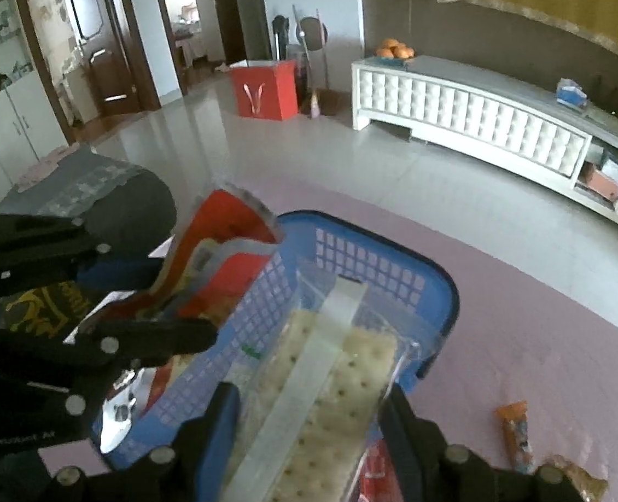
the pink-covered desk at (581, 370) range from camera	26 centimetres
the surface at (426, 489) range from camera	6 centimetres
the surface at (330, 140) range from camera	159 centimetres
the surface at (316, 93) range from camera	186 centimetres
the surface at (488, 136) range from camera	126 centimetres
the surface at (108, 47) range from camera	194 centimetres
